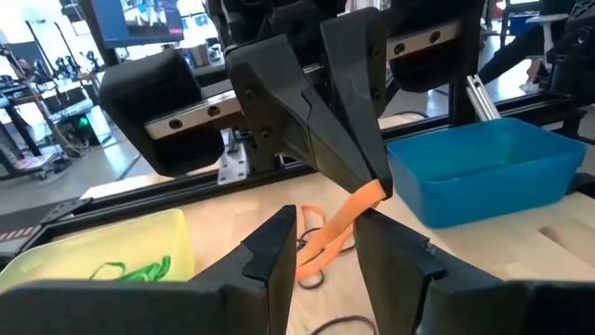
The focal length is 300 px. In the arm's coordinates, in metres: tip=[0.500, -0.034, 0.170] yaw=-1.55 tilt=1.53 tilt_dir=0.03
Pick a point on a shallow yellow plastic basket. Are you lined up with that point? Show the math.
Shallow yellow plastic basket: at (135, 242)
Where the gripper would land if lowered straight down: (327, 223)
Gap right in the picture ≈ -0.242 m
Gap up in the picture ≈ 0.210 m (measured in the arm's xy plane; from this camera angle, the point appears below the landing spot)
Picture right, in the arm's axes = (cos(yaw), sin(yaw)) = (cos(-1.55), sin(-1.55)) = (0.021, -1.000)
Picture up, in the arm's axes = (-sin(yaw), cos(yaw)) = (1.000, 0.021)
Move = gap right × picture right + gap up × picture up = -0.242 × (0.021, -1.000) + 0.210 × (1.000, 0.021) = (0.205, 0.246) m
Goal = tip + move = (0.500, -0.034) + (0.205, 0.246) = (0.705, 0.212) m
Distance to move = √(0.205² + 0.246²) = 0.320 m
Lined up (within 0.02 m)? 0.320 ≥ 0.02, so no
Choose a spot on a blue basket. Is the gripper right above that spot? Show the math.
Blue basket: at (488, 177)
Where the gripper would land if lowered straight down: (327, 223)
Gap right in the picture ≈ 0.166 m
Gap up in the picture ≈ 0.188 m
Picture right, in the arm's axes = (cos(yaw), sin(yaw)) = (cos(-1.55), sin(-1.55)) = (0.021, -1.000)
Picture up, in the arm's axes = (-sin(yaw), cos(yaw)) = (1.000, 0.021)
Move = gap right × picture right + gap up × picture up = 0.166 × (0.021, -1.000) + 0.188 × (1.000, 0.021) = (0.191, -0.162) m
Goal = tip + move = (0.500, -0.034) + (0.191, -0.162) = (0.691, -0.196) m
Distance to move = √(0.191² + (-0.162)²) = 0.250 m
Lined up (within 0.02 m)? 0.250 ≥ 0.02, so no
